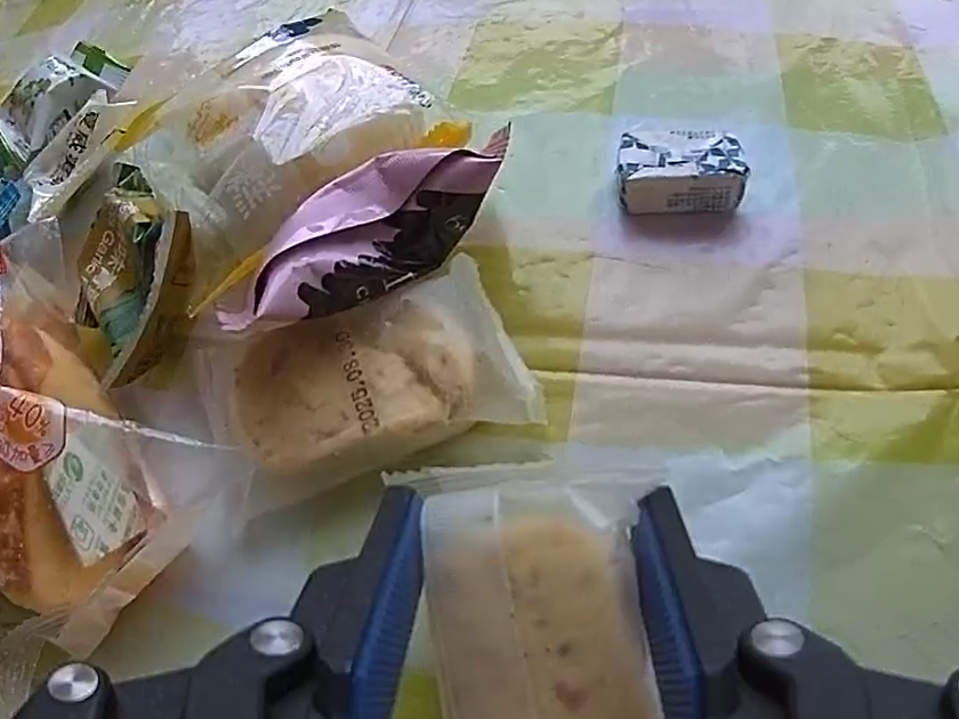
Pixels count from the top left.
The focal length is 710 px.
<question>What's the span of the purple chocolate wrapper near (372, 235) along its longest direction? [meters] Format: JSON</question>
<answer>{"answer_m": 0.062}</answer>
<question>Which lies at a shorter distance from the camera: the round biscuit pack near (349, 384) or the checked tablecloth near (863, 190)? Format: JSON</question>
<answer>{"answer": "round biscuit pack"}</answer>
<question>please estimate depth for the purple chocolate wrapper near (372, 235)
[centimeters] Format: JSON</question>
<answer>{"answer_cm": 16.2}</answer>
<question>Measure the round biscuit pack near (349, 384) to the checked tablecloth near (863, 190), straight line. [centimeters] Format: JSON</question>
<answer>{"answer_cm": 15.4}</answer>
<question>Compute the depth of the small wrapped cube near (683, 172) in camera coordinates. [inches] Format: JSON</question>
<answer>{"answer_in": 7.2}</answer>
